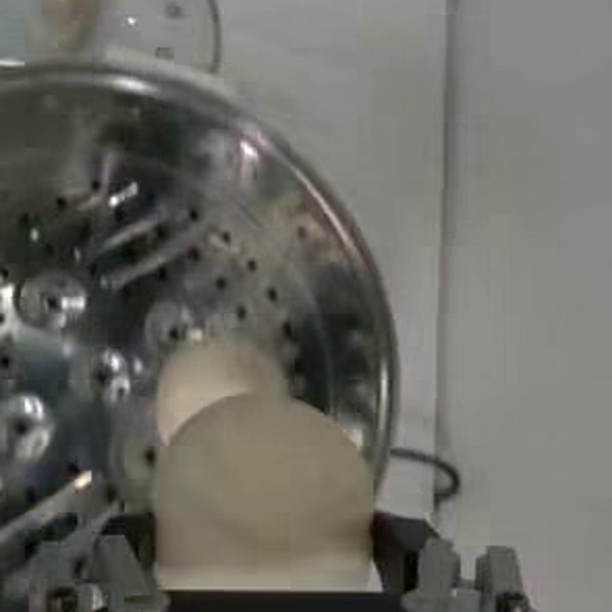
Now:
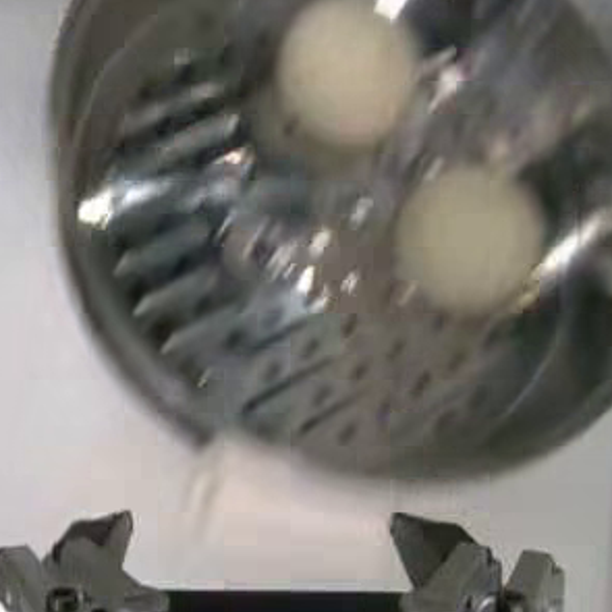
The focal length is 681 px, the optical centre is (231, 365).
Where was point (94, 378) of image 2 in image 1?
out of view
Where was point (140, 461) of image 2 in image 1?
out of view
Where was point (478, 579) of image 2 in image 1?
on the gripper
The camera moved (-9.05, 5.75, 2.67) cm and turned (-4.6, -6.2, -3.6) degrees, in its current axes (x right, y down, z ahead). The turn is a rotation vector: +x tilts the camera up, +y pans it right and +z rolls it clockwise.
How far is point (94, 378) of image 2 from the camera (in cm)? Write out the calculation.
Match in image 1: out of view, so can't triangulate
Estimated depth ≈ 47.0 cm
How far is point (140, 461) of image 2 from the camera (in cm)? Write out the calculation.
Match in image 1: out of view, so can't triangulate
Estimated depth ≈ 46.4 cm
